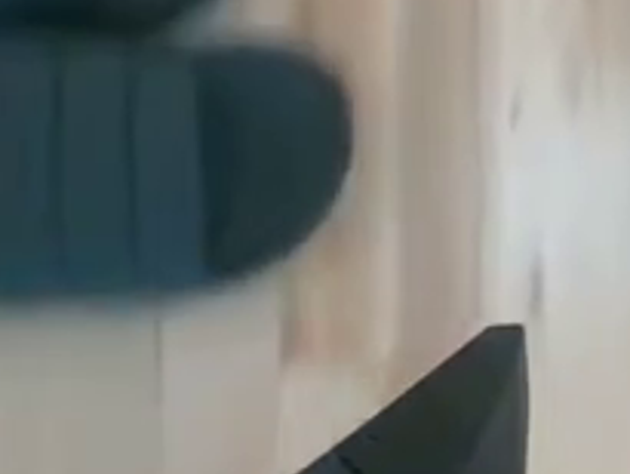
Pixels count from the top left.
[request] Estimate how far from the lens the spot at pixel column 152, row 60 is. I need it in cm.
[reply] 36.2 centimeters
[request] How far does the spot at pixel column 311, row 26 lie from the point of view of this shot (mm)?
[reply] 418 millimeters
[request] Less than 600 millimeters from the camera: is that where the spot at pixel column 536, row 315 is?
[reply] yes
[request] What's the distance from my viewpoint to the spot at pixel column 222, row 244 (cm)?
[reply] 37.8 centimeters
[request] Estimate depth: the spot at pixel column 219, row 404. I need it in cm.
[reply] 41.1 centimeters
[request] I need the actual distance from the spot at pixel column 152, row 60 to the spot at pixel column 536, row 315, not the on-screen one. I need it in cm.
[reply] 17.9 centimeters
